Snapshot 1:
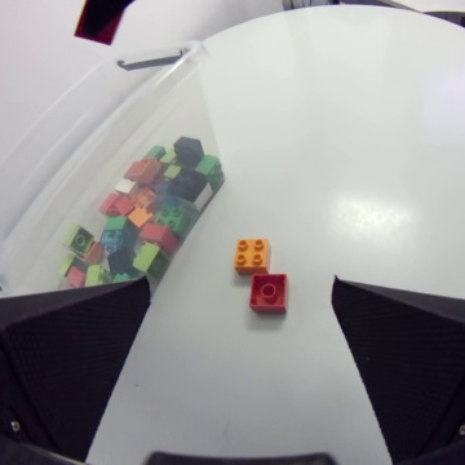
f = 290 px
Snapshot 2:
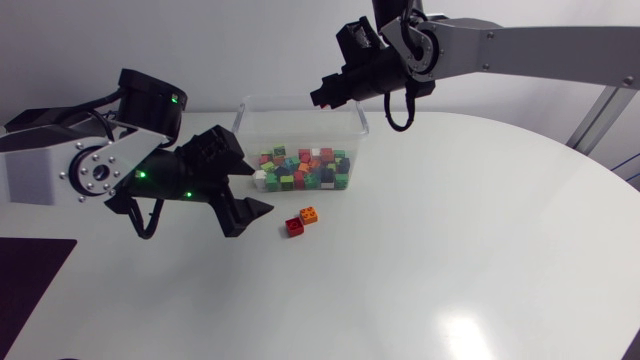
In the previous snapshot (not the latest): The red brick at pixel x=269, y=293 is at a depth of 263 mm.
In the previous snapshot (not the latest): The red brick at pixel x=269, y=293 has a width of 33 mm.
